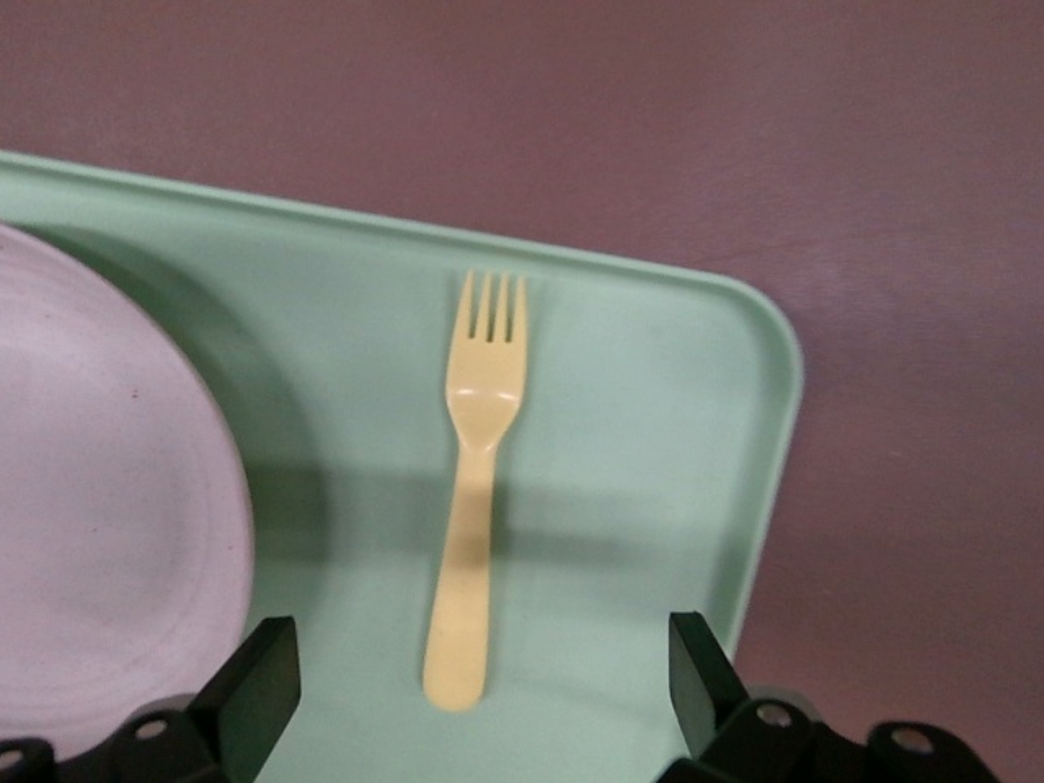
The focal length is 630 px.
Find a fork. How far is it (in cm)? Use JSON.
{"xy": [486, 354], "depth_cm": 20.4}
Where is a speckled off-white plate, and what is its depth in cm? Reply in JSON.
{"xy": [128, 553], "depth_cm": 22.0}
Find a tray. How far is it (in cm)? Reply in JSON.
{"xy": [643, 452], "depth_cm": 21.3}
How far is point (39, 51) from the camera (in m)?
0.195
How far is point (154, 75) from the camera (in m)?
0.195
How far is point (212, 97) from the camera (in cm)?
19.6
